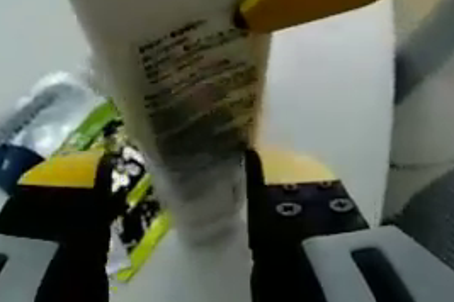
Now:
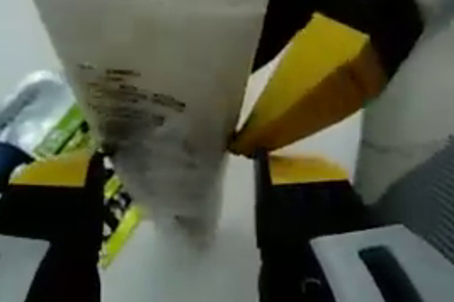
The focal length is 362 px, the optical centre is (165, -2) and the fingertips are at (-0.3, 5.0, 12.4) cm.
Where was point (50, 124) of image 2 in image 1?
[69, 129]
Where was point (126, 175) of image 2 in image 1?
[155, 177]
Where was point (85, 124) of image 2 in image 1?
[111, 125]
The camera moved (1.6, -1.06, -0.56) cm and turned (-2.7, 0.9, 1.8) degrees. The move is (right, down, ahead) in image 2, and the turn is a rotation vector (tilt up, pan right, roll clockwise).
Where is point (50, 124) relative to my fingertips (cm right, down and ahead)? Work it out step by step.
In image 1: (69, 129)
Lens distortion: too large to triangulate
Depth ~ 25.7 cm
Right of the camera ~ -8.9 cm
Down from the camera ~ 9.7 cm
Offset = (right, down, depth) - fingertips = (-8.9, 9.7, 25.7) - (-0.3, 5.0, 12.4) = (-8.6, 4.7, 13.3) cm
Between the fingers? no
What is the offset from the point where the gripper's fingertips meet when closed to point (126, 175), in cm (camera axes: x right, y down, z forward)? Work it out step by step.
In image 1: (155, 177)
Lens distortion: too large to triangulate
Depth ~ 13.1 cm
Right of the camera ~ -1.6 cm
Down from the camera ~ 7.0 cm
Offset = (right, down, depth) - fingertips = (-1.6, 7.0, 13.1) - (-0.3, 5.0, 12.4) = (-1.3, 2.0, 0.7) cm
Between the fingers? no
